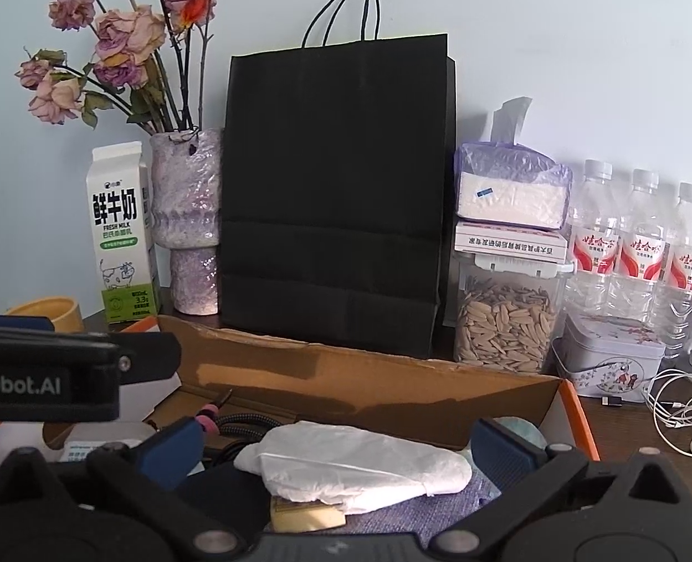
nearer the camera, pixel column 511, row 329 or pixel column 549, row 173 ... Pixel column 549, row 173
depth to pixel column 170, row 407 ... 31.2 centimeters
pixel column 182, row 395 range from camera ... 32.9 centimeters
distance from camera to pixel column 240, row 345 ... 30.7 centimeters
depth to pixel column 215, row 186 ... 46.9 centimeters
